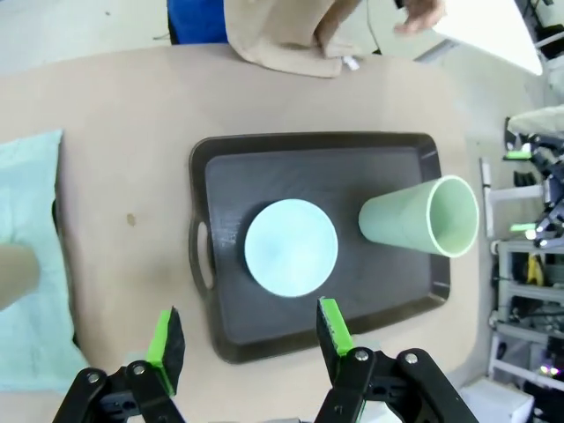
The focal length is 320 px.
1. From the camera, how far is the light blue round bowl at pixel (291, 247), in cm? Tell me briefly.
About 37.5 centimetres.
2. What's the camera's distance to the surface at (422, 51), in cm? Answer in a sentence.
It's 159.6 centimetres away.
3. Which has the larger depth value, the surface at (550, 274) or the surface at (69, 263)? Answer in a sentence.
The more distant is the surface at (550, 274).
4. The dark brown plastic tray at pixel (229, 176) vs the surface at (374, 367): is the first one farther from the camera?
yes
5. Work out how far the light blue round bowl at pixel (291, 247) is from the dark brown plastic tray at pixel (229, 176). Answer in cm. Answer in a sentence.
It comes to 12.3 centimetres.
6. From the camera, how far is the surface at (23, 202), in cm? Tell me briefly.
Looks like 32.4 centimetres.
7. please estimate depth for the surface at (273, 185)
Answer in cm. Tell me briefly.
Close to 42.4 centimetres.
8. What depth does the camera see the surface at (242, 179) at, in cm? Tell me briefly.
Estimated at 41.4 centimetres.
